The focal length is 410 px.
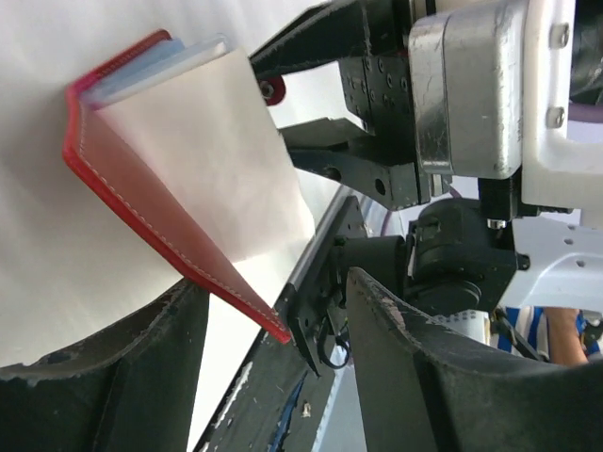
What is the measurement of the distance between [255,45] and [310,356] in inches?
9.40

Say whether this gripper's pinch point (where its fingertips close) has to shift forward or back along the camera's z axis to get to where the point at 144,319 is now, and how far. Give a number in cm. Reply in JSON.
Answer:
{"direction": "back", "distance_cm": 5.5}

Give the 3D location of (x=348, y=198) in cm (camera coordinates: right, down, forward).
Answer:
(5.0, -3.0, 44.4)

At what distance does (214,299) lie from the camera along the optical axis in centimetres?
22.9

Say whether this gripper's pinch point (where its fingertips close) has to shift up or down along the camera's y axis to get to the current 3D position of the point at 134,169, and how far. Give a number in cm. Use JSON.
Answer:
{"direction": "up", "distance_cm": 3.9}

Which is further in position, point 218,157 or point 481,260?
point 481,260

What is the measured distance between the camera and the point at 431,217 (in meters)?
0.337

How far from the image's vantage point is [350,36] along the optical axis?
15.5cm

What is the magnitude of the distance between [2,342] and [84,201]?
58 millimetres

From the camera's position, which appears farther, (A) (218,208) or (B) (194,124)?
(A) (218,208)

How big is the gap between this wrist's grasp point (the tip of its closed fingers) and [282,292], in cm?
15.7

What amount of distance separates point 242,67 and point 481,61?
3.23 inches

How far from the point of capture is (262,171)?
175 millimetres

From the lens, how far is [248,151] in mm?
169

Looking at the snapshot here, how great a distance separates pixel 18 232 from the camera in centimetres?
13.5

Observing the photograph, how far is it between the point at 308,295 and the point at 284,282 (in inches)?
1.05

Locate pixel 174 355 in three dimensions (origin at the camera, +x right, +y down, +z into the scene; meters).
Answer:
(-0.031, 0.031, 0.097)

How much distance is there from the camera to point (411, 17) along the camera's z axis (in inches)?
5.83

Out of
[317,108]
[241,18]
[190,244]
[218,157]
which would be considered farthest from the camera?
[317,108]

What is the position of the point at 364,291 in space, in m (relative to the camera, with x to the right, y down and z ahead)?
(0.018, 0.019, 0.118)

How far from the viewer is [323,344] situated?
1.098 ft

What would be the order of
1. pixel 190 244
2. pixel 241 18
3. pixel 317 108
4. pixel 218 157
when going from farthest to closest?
pixel 317 108 > pixel 241 18 > pixel 218 157 > pixel 190 244

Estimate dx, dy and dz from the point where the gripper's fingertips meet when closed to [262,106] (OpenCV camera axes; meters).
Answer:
(-0.006, -0.067, 0.013)

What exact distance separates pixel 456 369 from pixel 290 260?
0.855 ft

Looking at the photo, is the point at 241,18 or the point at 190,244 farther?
the point at 241,18

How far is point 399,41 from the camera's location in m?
0.153

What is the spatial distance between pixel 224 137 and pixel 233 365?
14.1 cm
